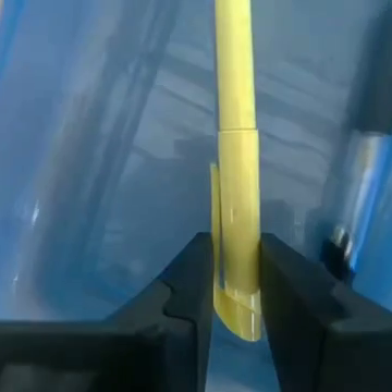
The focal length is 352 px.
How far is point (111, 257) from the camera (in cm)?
11.9
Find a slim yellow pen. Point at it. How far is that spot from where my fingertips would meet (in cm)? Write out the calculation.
Where the fingertips would meet: at (237, 254), depth ≈ 10.9 cm
Slim yellow pen: at (234, 164), depth ≈ 9.9 cm
Forward = object depth - fingertip depth = 9.9 - 10.9 = -1.0 cm
Right of the fingertips ≈ -0.2 cm
Down from the fingertips ≈ -2.7 cm
Distance = sqrt(forward^2 + right^2 + down^2) = sqrt((-1.0)^2 + (-0.2)^2 + (-2.7)^2) = 2.9 cm
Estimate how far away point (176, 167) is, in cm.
11.7
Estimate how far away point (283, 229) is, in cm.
11.6
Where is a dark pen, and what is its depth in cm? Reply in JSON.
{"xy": [378, 121], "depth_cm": 11.0}
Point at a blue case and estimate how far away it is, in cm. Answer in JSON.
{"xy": [54, 207], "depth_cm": 11.8}
